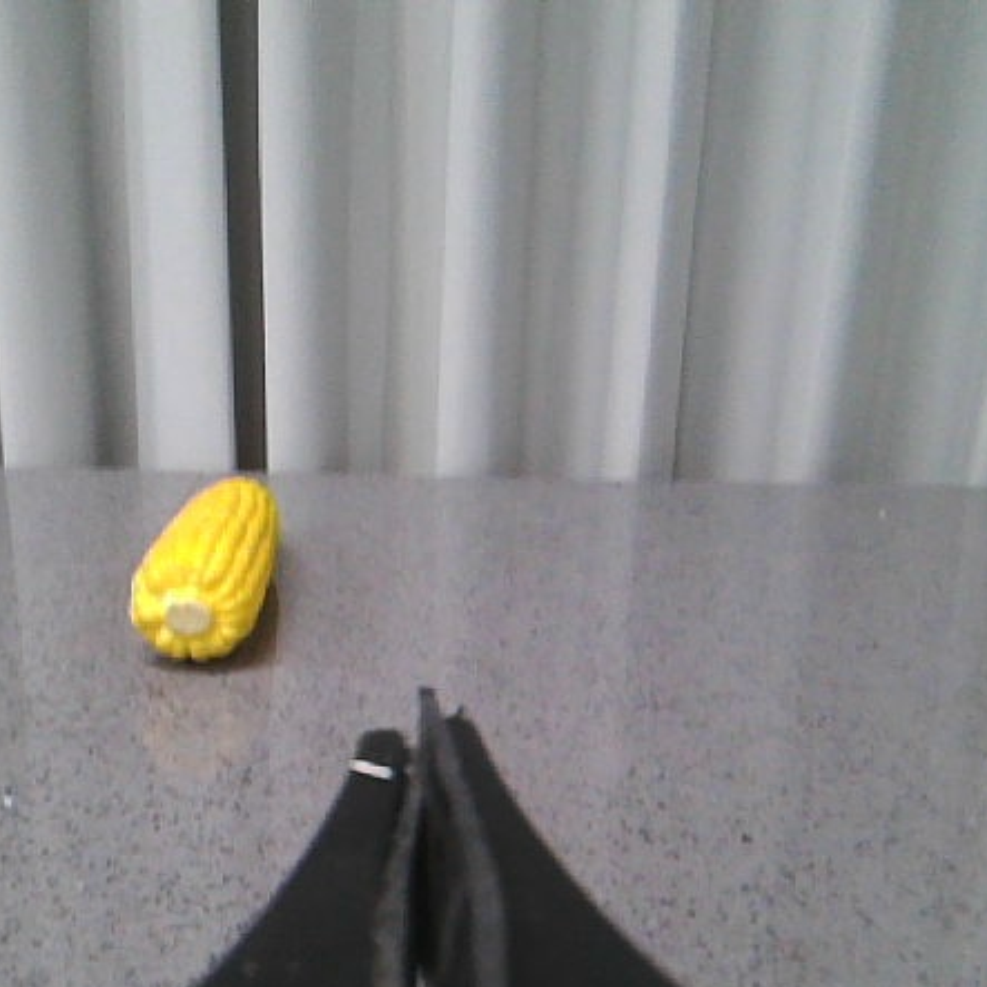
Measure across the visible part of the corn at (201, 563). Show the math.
True size ≈ 5.2 cm
Edge pixels: (152, 544), (268, 590)
Apparent size = √((268 - 152)² + (590 - 544)²) = 125 px
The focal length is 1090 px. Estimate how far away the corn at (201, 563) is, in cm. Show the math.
Distance = focal length × true size / apparent size = 1090 × 5.2 / 125 = 45.3 cm
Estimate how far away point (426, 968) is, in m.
0.09
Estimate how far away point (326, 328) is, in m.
0.70
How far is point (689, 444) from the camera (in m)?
0.74
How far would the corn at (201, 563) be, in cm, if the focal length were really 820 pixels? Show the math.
Distance = focal length × true size / apparent size = 820 × 5.2 / 125 = 34.1 cm
